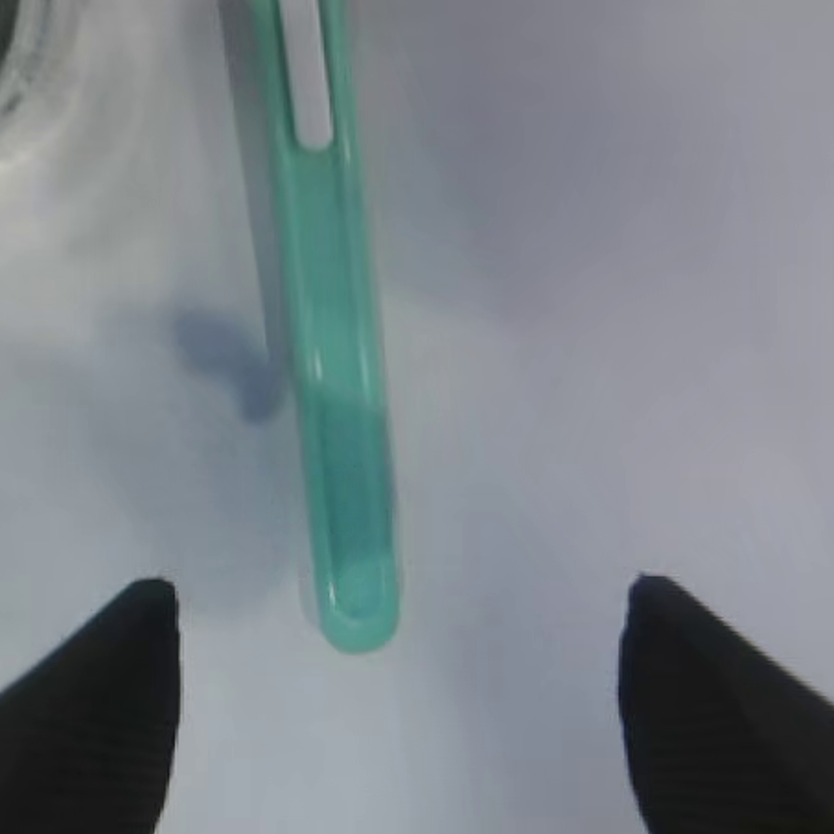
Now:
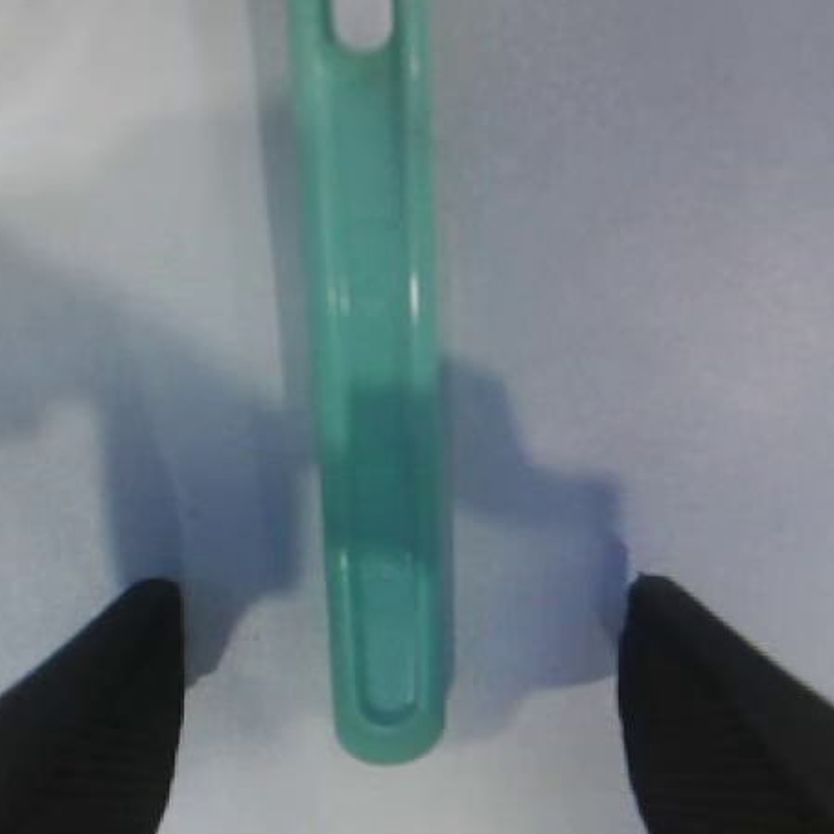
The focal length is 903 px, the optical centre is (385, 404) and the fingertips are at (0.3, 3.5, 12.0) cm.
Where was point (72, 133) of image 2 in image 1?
[120, 212]
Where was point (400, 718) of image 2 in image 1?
[366, 610]
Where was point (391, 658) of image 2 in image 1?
[357, 565]
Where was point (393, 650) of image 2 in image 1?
[359, 559]
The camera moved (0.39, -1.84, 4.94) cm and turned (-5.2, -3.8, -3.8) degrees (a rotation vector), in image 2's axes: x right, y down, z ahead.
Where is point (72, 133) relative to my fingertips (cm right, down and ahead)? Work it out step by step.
In image 1: (120, 212)
Lens distortion: small
Without the rotation = (120, 212) rotated by (5.2, 3.8, 3.8) degrees = (194, 113)
Parallax in x = 194 - 72 = 122 px
Pixels from centre = 194 - 385 = -191 px
Depth = (focal length × move right - pixels from centre × move ahead) / parallax = (903 × 0.39 - (-191) × 4.94) / 122 = (352.17 - (-943.54)) / 122 = 1295.71 / 122 = 10.6 cm
Right of the camera = (x - centre x) × depth / focal length = (72 - 385) × 10.6 / 903 = -3.7 cm
Down from the camera = (y - centre y) × depth / focal length = (133 - 404) × 10.6 / 903 = -3.2 cm
Offset = (right, down, depth) - fingertips = (-3.7, -3.2, 10.6) - (0.3, 3.5, 12.0) = (-4.0, -6.7, -1.4) cm
Would closing now pinch that exact spot? no
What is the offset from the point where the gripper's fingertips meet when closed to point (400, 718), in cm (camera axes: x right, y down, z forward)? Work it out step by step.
In image 1: (366, 610)
Lens distortion: small
Without the rotation = (366, 610) rotated by (5.2, 3.8, 3.8) degrees = (415, 526)
Parallax in y = 526 - 718 = -192 px
Pixels from centre = 526 - 404 = 122 px
Depth = (focal length × move down - pixels from centre × move ahead) / parallax = (903 × (-1.84) - 122 × 4.94) / (-192) = (-1661.52 - 602.68) / (-192) = -2264.2 / (-192) = 11.8 cm
Right of the camera = (x - centre x) × depth / focal length = (400 - 385) × 11.8 / 903 = 0.2 cm
Down from the camera = (y - centre y) × depth / focal length = (718 - 404) × 11.8 / 903 = 4.1 cm
Offset = (right, down, depth) - fingertips = (0.2, 4.1, 11.8) - (0.3, 3.5, 12.0) = (-0.1, 0.6, -0.2) cm
Would closing now pinch that exact spot? yes
